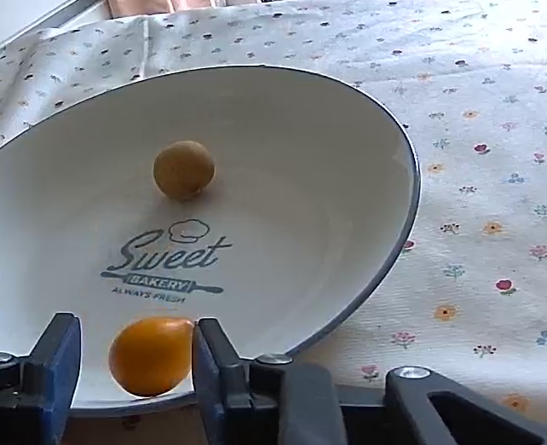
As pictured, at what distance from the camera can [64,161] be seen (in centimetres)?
30.0

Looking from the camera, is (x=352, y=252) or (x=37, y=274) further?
(x=37, y=274)

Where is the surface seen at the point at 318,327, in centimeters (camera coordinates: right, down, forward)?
(1.3, 2.9, 17.6)

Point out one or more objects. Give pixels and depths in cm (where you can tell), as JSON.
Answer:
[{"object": "loose orange fruit", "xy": [152, 355]}, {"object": "smooth plate", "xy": [363, 144], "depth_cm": 25.5}]

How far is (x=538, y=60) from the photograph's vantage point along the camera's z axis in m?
0.337

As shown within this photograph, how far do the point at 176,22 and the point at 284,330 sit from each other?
0.350m

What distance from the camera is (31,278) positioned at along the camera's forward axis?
261 mm

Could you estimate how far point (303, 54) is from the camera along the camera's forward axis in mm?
404

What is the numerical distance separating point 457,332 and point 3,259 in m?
0.191

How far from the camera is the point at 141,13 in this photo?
1.249 m

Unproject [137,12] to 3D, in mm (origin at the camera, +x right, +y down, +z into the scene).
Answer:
(-272, -435, 1245)

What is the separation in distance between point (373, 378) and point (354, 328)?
2.6 cm

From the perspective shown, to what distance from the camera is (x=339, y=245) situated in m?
0.236

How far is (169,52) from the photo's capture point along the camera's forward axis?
1.452ft

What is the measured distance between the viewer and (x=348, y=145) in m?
0.262

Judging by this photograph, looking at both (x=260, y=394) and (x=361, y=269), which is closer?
(x=260, y=394)

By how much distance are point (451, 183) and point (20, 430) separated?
0.224 m
